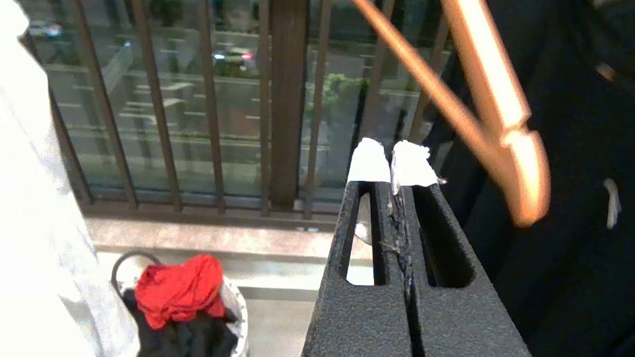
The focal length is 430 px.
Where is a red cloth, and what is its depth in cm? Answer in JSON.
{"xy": [178, 289], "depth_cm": 105.6}
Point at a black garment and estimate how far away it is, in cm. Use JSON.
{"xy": [184, 348], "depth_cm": 100.1}
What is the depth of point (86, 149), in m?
1.181
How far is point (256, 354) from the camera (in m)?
1.187
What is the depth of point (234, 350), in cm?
104.8
